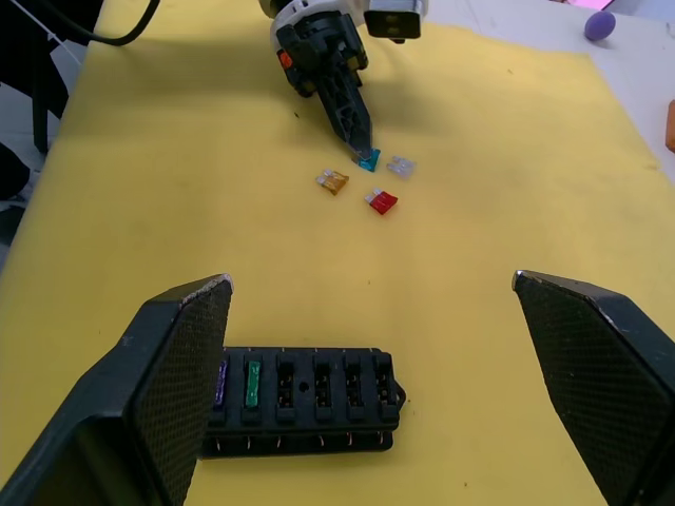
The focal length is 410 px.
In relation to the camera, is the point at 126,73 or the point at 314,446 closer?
the point at 314,446

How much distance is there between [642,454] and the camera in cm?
6.1

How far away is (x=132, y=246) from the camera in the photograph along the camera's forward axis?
0.226m

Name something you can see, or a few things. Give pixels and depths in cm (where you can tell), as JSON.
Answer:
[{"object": "small black rectangular fuse box", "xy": [305, 400], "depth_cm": 18.2}, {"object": "green fuse", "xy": [254, 384], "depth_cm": 18.1}, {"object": "purple fuse", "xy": [222, 382]}, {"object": "amber blade fuse", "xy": [334, 181], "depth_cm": 27.9}]

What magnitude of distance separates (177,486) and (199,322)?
1.13 inches

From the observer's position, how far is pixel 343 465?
196mm

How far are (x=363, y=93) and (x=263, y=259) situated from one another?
188mm

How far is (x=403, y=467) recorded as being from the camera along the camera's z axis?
19.7 centimetres

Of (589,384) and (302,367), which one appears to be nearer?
(589,384)

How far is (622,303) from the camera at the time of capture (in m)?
0.073

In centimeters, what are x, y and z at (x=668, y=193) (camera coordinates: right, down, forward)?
(31.0, -5.1, 37.5)

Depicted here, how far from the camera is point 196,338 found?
0.078 m

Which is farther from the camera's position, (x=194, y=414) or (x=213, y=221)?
(x=213, y=221)

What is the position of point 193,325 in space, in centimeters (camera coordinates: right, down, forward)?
(-2.7, 1.4, 7.7)

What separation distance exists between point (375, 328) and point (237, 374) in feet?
0.267

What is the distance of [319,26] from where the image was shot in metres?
0.283

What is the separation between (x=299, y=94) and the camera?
317mm

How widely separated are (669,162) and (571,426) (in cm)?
44.8
